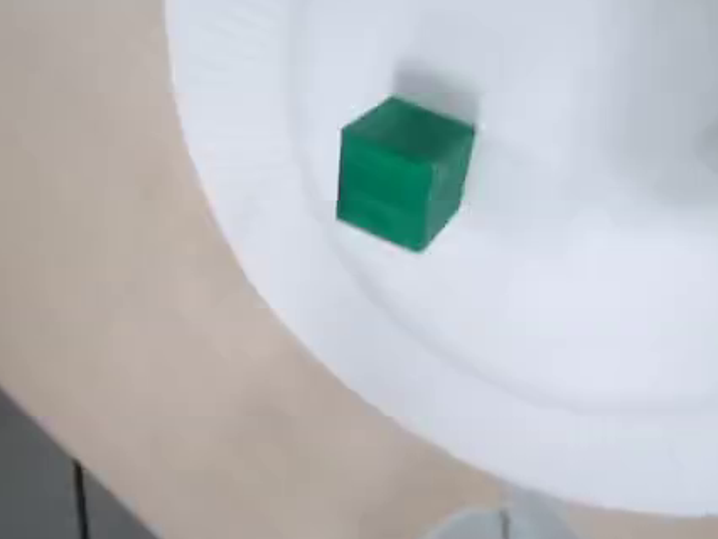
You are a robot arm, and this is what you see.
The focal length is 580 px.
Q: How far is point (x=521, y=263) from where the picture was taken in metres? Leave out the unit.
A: 0.137
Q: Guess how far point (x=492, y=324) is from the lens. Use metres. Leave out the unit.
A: 0.149
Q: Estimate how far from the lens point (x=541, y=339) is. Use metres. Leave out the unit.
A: 0.145
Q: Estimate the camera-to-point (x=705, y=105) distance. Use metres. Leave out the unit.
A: 0.106
